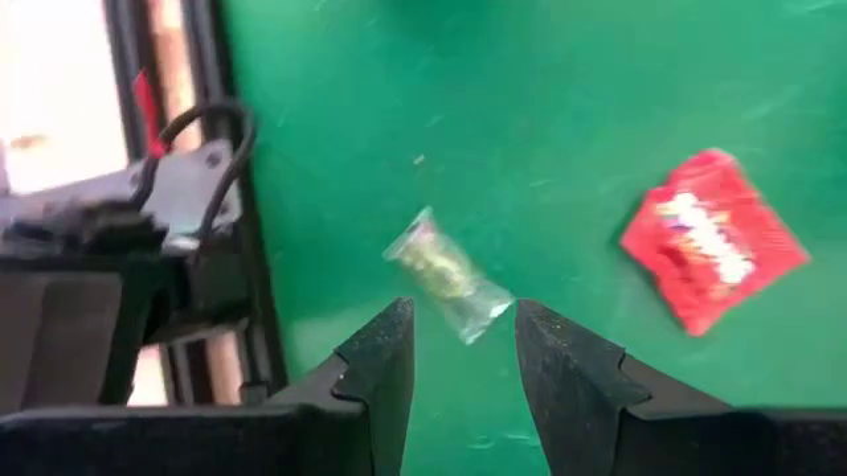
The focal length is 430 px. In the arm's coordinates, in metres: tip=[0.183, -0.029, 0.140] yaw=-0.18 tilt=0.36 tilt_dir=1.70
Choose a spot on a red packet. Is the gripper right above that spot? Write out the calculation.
Red packet: pixel (716, 246)
Spot straight below the gripper: (473, 271)
Offset right in the image: about 0.131 m
Offset up in the image: about 0.016 m
Image right, in the arm's axes = (cos(yaw), sin(yaw)) = (cos(-0.18), sin(-0.18)) = (0.984, -0.179)
Image up, in the arm's axes = (-sin(yaw), cos(yaw)) = (0.179, 0.984)
Move = offset right * image right + offset up * image up = 0.131 * (0.984, -0.179) + 0.016 * (0.179, 0.984) = (0.132, -0.008) m
Goal = tip + move = (0.183, -0.029) + (0.132, -0.008) = (0.315, -0.037) m
Distance to move = sqrt(0.132^2 + (-0.008)^2) = 0.132 m
Lined up (within 0.02 m)? 0.132 >= 0.02, so no
